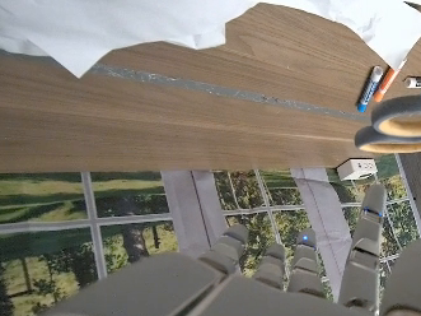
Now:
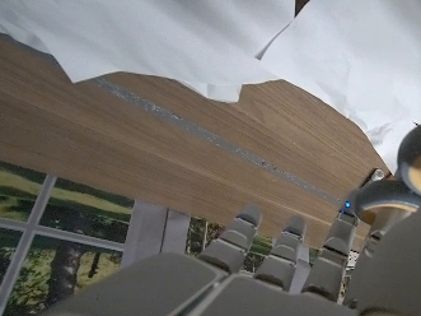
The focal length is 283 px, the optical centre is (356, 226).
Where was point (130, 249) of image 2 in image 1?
[176, 215]
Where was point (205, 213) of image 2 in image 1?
[224, 164]
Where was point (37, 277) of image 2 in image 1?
[119, 259]
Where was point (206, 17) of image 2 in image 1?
out of view
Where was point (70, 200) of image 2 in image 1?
[110, 189]
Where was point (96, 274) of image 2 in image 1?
[160, 244]
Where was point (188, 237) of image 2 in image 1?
[218, 191]
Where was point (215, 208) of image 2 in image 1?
[231, 156]
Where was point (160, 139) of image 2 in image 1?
[165, 106]
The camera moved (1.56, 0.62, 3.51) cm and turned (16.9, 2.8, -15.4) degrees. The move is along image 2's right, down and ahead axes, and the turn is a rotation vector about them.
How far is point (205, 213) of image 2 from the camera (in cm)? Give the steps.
Match in image 1: (224, 164)
Lens distortion: small, but non-square pixels can throw off triangulation
Depth ≈ 63.1 cm
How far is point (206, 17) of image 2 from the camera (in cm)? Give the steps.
Match in image 1: out of view, so can't triangulate
Depth ≈ 23.6 cm
